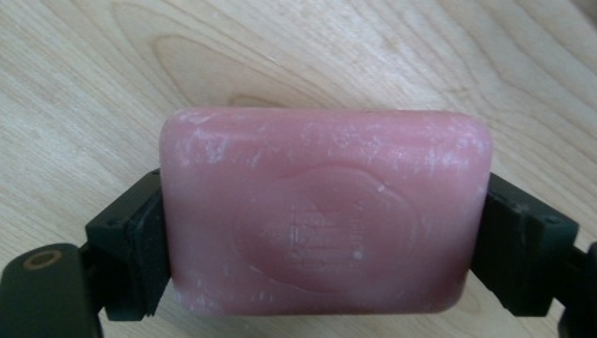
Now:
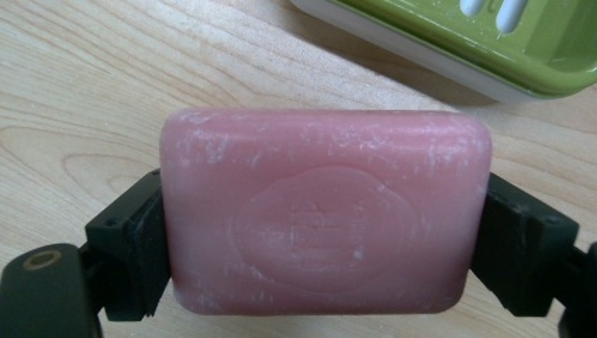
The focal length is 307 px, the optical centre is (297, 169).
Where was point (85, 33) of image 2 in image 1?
out of view
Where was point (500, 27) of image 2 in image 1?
out of view
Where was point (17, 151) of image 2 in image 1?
[176, 71]
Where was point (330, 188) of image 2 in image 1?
moved
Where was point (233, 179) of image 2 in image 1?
moved
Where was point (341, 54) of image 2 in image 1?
out of view
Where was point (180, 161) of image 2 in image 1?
moved
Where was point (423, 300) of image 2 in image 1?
on the gripper
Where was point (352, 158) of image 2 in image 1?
moved
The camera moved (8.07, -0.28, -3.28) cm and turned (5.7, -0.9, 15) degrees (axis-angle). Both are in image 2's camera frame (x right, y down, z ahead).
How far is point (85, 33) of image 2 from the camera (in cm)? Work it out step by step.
Same point in image 1: out of view, so can't triangulate
Depth by eye ≈ 13.0 cm
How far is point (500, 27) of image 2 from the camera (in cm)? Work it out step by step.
Same point in image 1: out of view, so can't triangulate
Depth by eye ≈ 12.8 cm
